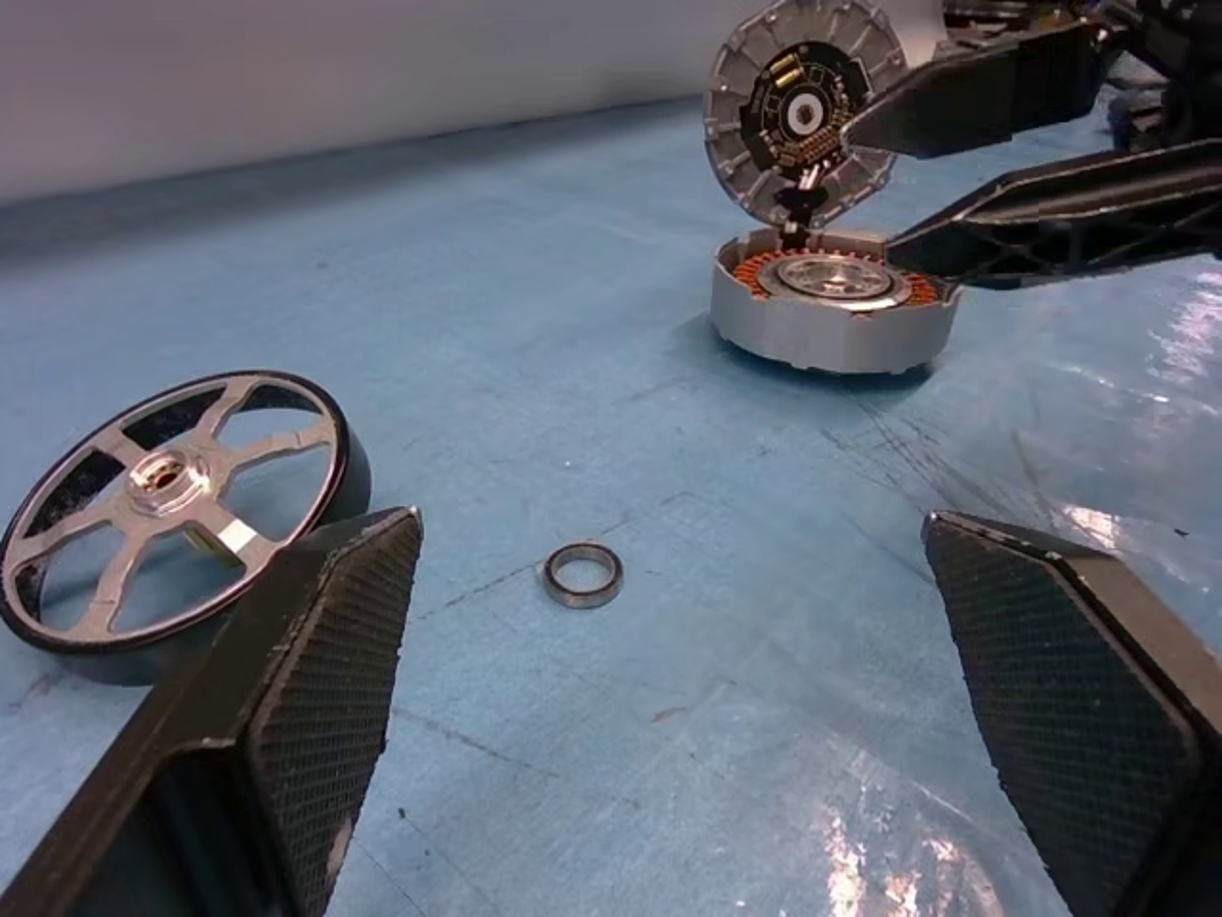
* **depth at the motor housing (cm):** 26
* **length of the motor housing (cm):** 9
